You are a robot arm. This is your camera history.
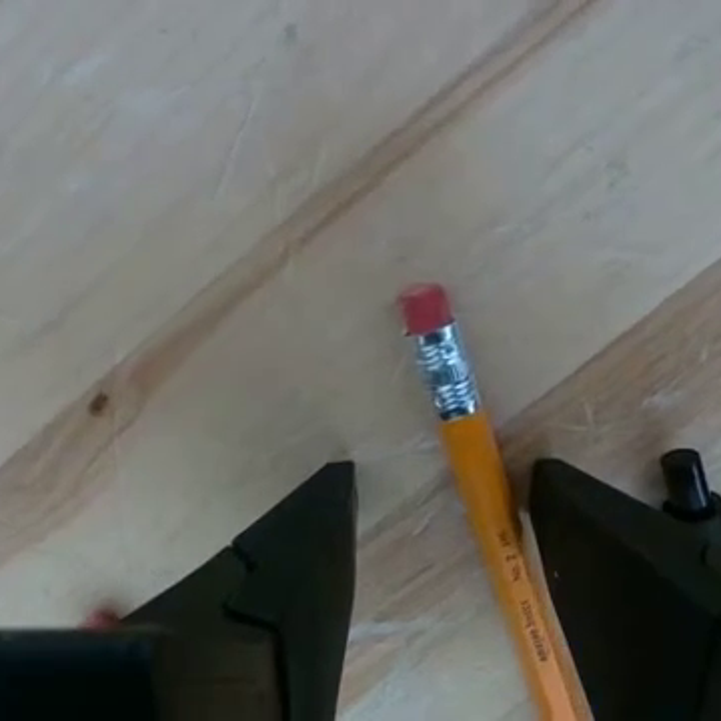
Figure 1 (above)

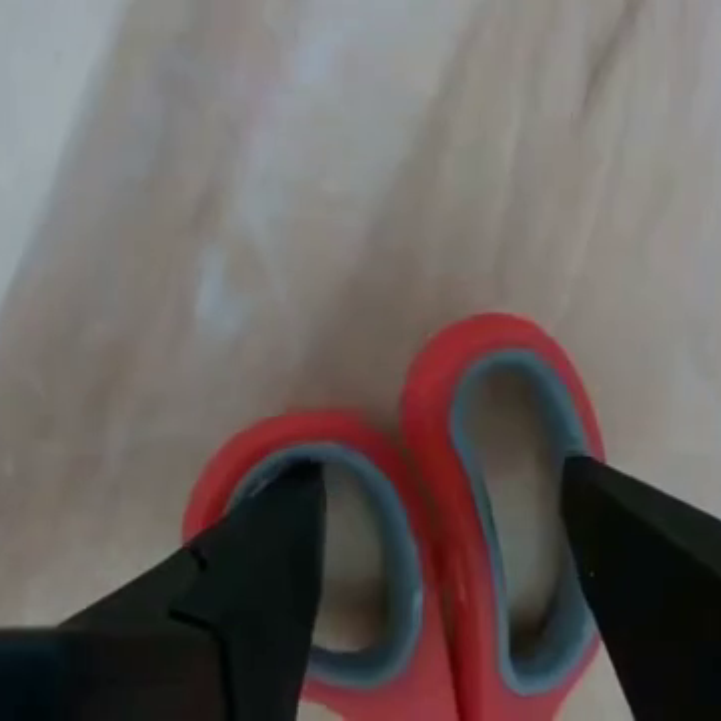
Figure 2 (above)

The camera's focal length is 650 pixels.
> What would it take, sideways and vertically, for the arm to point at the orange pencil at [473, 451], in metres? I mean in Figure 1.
0.003 right, 0.015 up
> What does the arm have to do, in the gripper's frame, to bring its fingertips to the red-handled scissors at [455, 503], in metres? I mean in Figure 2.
0.002 right, 0.002 down, 0.004 back
